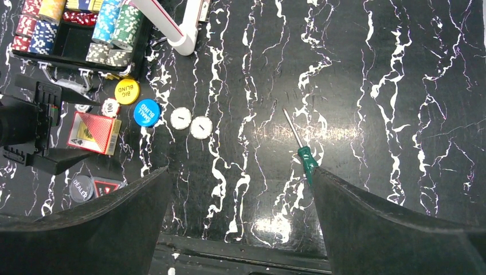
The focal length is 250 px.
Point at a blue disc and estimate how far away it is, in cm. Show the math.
Position in the image: (147, 109)
Edges: (139, 124), (154, 101)
Span in the image = √((154 − 139)² + (124 − 101)²) = 27 px
Actual span ≈ 5.1 cm
Distance = focal length × actual span / span in the image = 250 × 5.1 / 27 = 47.2 cm
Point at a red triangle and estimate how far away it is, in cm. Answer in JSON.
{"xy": [98, 123], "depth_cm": 44.7}
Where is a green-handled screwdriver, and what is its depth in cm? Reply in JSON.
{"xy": [304, 153], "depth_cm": 36.2}
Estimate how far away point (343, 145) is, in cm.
36.9
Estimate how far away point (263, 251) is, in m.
0.377
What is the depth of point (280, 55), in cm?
40.9
